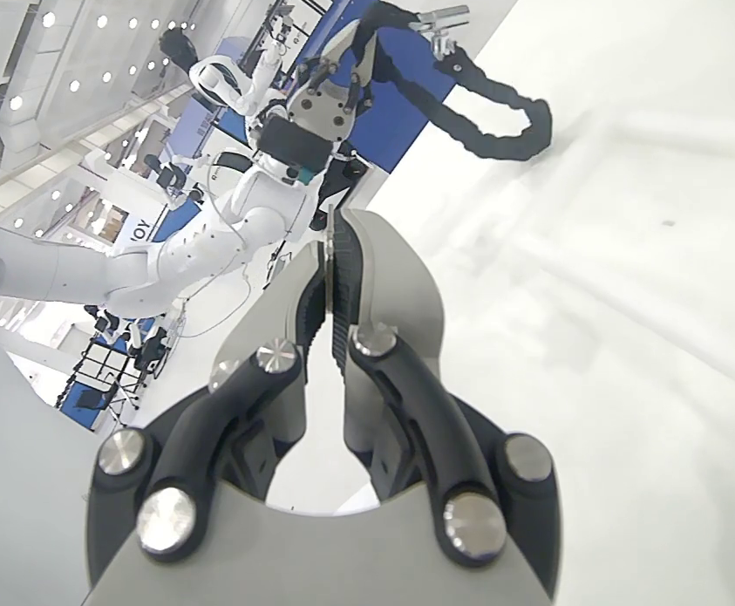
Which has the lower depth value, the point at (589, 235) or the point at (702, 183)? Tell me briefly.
The point at (702, 183) is closer to the camera.
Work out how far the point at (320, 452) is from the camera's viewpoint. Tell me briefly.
I'd say 54.8 cm.
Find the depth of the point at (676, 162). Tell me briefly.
It's 35.9 cm away.
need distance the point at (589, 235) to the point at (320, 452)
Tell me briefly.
Roughly 38.7 cm.
